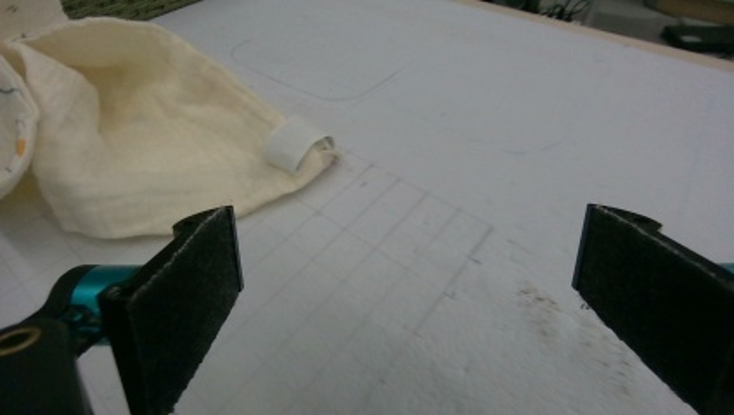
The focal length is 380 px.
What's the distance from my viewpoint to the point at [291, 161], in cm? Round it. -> ~21 cm
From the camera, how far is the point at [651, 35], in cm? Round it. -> ~178 cm
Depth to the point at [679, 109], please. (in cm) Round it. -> ~26 cm
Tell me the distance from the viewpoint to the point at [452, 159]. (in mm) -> ~229 mm
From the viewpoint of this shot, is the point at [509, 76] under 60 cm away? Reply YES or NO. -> YES
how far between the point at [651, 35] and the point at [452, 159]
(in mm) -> ~2179 mm
